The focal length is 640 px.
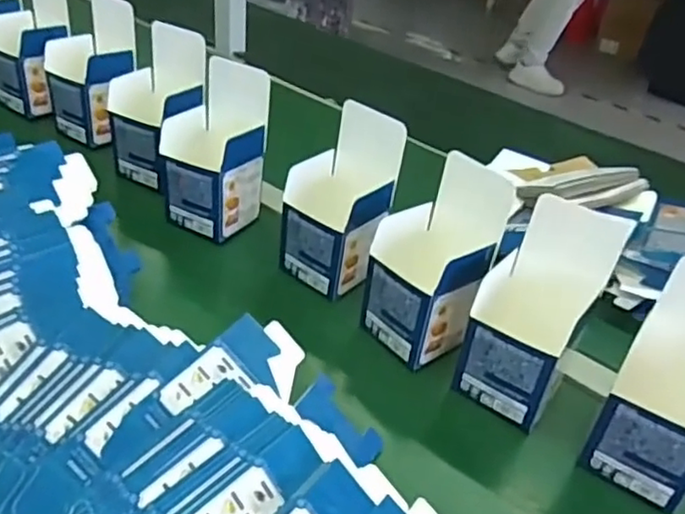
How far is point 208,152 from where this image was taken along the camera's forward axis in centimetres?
77.9

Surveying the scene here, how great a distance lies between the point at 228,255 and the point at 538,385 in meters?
0.388

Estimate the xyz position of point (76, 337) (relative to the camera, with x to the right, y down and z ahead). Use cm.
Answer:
(-19.9, 6.0, 48.1)

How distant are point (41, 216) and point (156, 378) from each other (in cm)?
18.5

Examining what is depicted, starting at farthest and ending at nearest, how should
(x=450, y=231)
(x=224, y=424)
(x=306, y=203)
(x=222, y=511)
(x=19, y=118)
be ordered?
(x=19, y=118) > (x=306, y=203) > (x=450, y=231) > (x=224, y=424) > (x=222, y=511)

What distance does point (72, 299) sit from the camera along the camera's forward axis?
502mm

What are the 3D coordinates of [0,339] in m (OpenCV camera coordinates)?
(-0.244, 0.059, 0.459)

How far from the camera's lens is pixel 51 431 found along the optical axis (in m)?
0.416

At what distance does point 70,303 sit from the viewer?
501 mm

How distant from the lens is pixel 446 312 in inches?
23.52

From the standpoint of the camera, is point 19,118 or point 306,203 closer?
point 306,203

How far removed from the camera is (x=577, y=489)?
21.96 inches

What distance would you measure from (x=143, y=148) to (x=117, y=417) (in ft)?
1.508

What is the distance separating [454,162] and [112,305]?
1.093 feet

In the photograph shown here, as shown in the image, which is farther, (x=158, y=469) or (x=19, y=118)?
(x=19, y=118)

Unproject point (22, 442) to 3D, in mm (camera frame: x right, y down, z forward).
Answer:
(-203, 118, 407)

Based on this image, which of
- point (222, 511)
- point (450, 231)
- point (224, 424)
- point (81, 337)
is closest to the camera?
point (222, 511)

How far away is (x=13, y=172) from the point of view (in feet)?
2.002

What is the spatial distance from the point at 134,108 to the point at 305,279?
0.327m

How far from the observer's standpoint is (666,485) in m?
0.508

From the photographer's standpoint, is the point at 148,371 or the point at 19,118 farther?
the point at 19,118

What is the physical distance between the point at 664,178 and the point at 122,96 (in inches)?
33.38

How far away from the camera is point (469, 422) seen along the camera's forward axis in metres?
0.604
